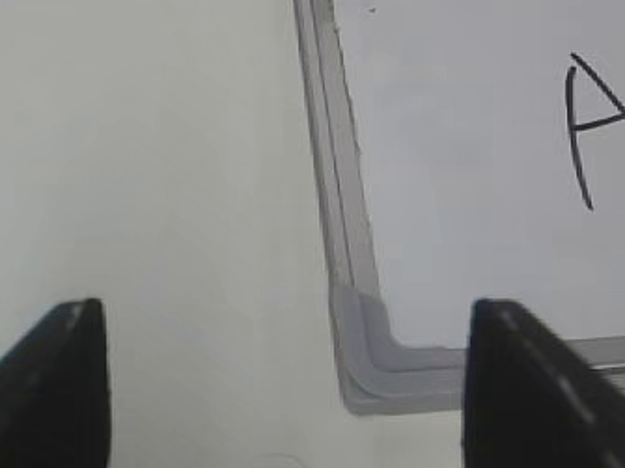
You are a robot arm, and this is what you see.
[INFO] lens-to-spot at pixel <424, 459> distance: 34.8 cm
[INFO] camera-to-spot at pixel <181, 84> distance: 44.5 cm
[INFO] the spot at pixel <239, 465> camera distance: 34.7 cm
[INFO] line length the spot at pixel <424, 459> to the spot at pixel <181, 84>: 20.9 cm
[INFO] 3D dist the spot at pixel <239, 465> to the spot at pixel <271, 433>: 1.6 cm
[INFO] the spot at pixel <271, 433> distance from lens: 35.3 cm
